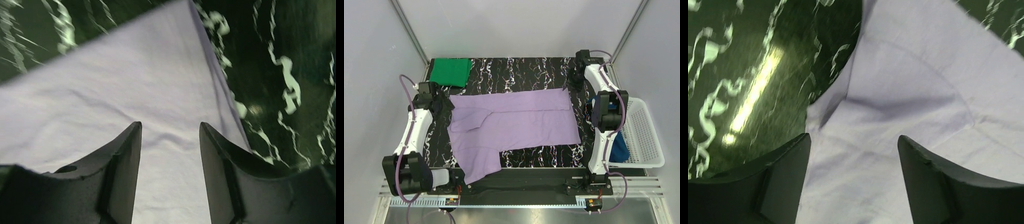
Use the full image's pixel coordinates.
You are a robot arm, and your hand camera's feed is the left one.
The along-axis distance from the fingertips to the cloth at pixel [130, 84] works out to 0.071 metres.
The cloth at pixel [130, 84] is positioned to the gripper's left.
